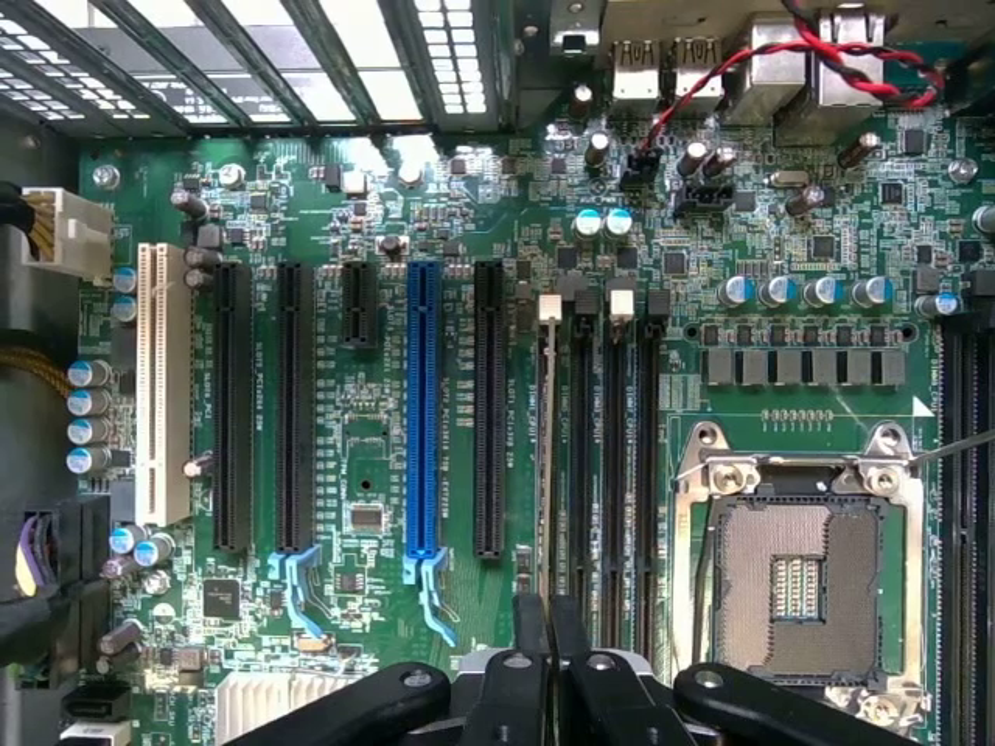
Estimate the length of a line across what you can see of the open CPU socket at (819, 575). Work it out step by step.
Actual span ~ 7.7 cm
Opposite edges: (675, 574), (922, 576)
Apparent span = sqrt((922 - 675)**2 + (576 - 574)**2) = 247 px
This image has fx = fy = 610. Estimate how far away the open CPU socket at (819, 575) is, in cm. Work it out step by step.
Distance from the camera = focal length * actual span / apparent span = 610 * 7.7 / 247 = 19.0 cm
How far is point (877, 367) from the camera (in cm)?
18.5
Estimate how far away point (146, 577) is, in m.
0.198
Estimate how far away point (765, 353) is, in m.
0.187
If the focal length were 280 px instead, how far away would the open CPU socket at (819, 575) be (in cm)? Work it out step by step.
Distance from the camera = focal length * actual span / apparent span = 280 * 7.7 / 247 = 8.7 cm
